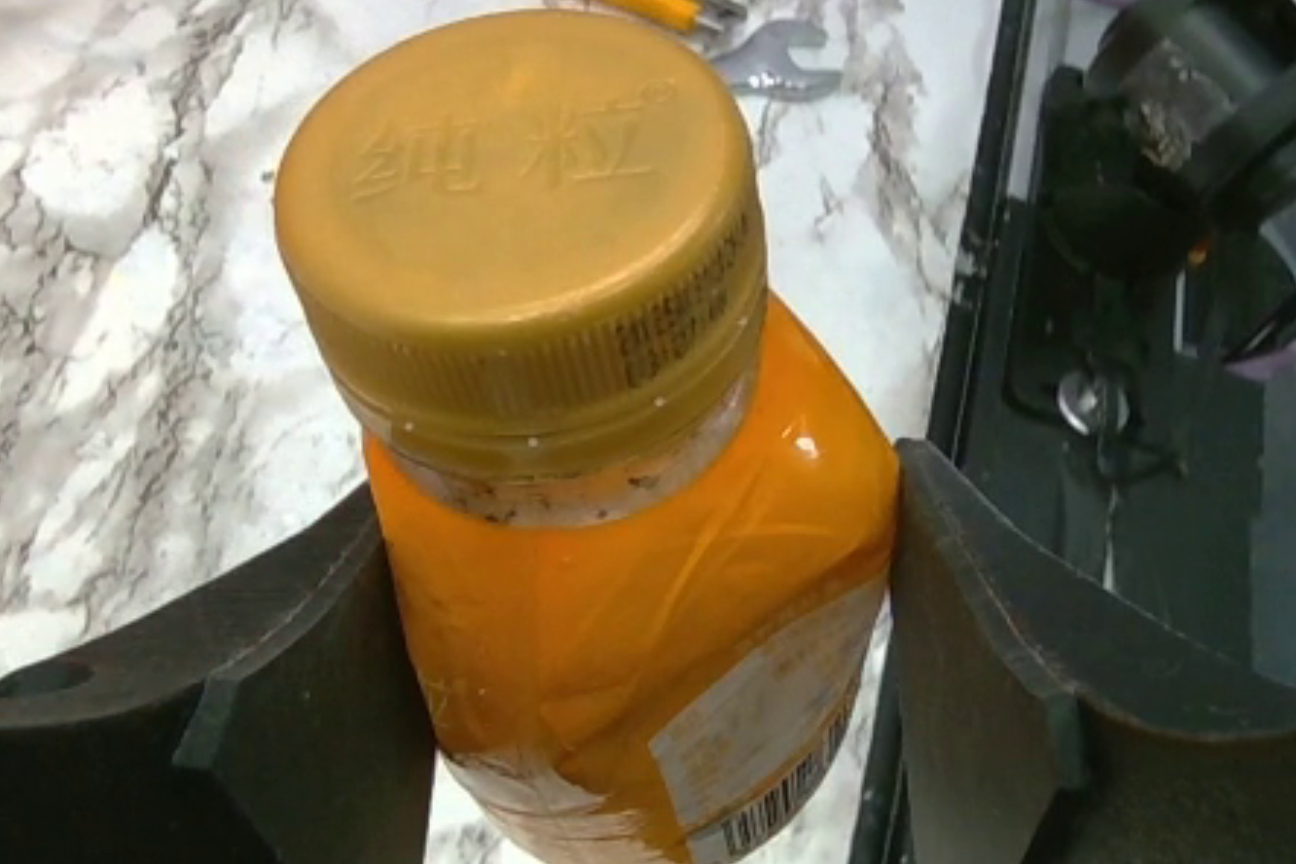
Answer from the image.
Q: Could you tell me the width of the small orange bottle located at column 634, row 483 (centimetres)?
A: 4.8
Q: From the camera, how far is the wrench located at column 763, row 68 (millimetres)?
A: 519
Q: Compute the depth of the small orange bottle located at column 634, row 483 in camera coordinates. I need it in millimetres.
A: 98
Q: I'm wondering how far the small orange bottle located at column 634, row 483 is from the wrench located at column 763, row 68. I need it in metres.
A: 0.441
